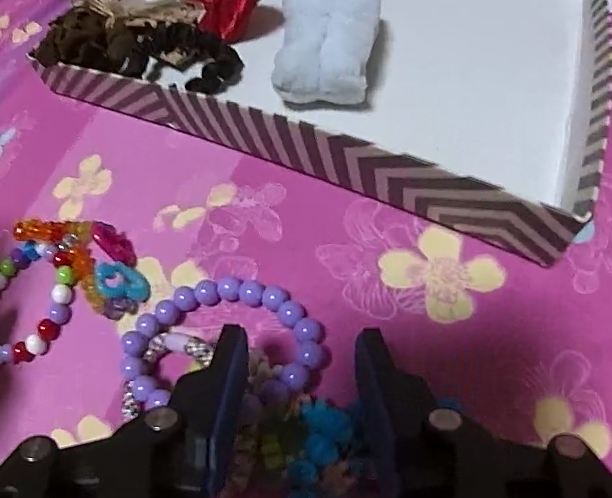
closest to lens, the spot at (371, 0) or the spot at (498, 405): spot at (498, 405)
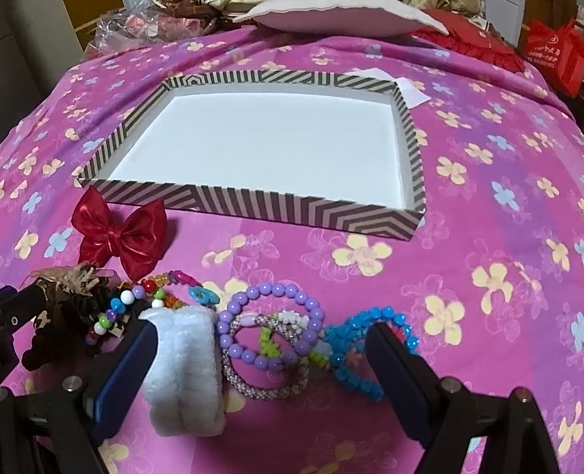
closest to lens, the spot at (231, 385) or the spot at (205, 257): spot at (231, 385)
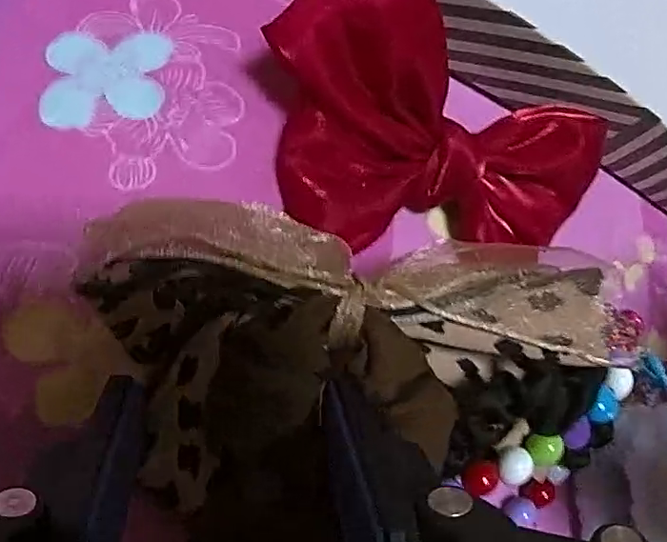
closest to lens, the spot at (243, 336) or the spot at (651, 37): spot at (243, 336)
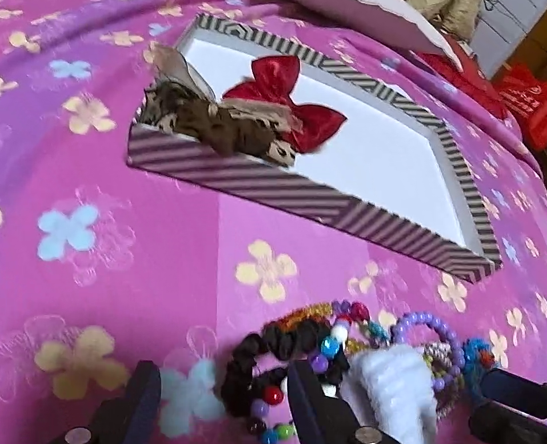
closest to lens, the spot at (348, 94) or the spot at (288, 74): spot at (288, 74)
